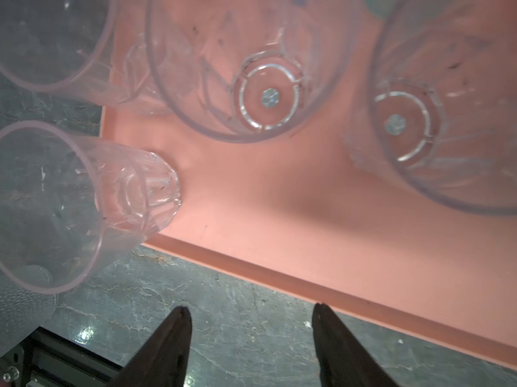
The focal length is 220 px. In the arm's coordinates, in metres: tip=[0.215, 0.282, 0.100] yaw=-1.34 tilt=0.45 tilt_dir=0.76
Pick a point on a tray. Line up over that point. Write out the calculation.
Tray: at (284, 219)
Where the gripper would land: (273, 248)
Gap right in the picture: about 0.008 m
Gap up in the picture: about 0.023 m
Picture right, in the arm's axes = (cos(yaw), sin(yaw)) = (cos(-1.34), sin(-1.34)) = (0.229, -0.973)
Picture up, in the arm's axes = (-sin(yaw), cos(yaw)) = (0.973, 0.229)
Move = gap right * picture right + gap up * picture up = 0.008 * (0.229, -0.973) + 0.023 * (0.973, 0.229) = (0.024, -0.003) m
New position = tip + move = (0.215, 0.282) + (0.024, -0.003) = (0.239, 0.279) m
Distance to move = sqrt(0.024^2 + (-0.003)^2) = 0.024 m
Lined up before moving (within 0.02 m)? 0.024 >= 0.02, so no
